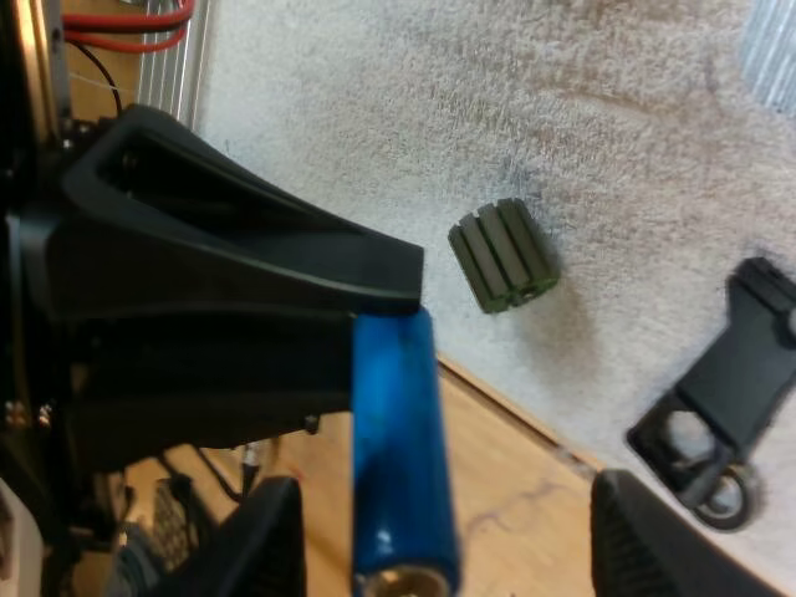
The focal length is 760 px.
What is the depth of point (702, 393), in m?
0.30
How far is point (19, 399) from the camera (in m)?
0.16
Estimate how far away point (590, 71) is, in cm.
33.3
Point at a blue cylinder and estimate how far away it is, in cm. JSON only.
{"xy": [404, 522], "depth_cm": 12.3}
